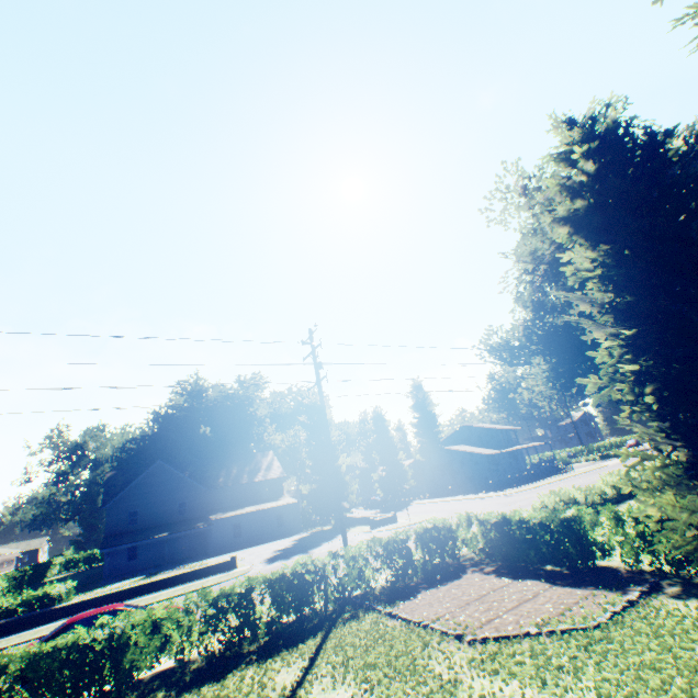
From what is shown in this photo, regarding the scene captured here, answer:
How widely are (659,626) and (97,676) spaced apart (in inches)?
557

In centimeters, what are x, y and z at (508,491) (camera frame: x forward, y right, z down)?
(3884, 1766, 1581)

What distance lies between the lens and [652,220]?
699cm

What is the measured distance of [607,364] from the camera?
8.31 m

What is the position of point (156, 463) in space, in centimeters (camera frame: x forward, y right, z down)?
(4222, -2317, 1385)

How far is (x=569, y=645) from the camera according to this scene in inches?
290

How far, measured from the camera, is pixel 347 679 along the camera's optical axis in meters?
7.93

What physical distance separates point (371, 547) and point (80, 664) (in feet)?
31.5

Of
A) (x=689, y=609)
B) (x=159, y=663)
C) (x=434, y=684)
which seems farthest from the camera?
(x=159, y=663)

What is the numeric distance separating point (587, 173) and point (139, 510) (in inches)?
1921

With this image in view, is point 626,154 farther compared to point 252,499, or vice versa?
point 252,499

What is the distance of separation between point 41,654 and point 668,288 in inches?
689

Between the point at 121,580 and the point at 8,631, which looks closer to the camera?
the point at 8,631

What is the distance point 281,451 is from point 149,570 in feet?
81.1

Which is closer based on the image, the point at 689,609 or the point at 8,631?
the point at 689,609

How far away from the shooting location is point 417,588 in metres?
13.1

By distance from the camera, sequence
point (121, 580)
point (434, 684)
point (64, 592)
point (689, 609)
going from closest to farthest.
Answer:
point (434, 684)
point (689, 609)
point (64, 592)
point (121, 580)

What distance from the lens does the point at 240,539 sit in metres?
39.1

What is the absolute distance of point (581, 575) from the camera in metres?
11.1

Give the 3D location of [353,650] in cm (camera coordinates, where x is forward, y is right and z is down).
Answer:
(919, 12, 791)

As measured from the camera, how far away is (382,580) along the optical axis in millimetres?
14168

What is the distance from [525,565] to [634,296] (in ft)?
34.9

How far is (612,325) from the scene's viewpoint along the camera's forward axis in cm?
906
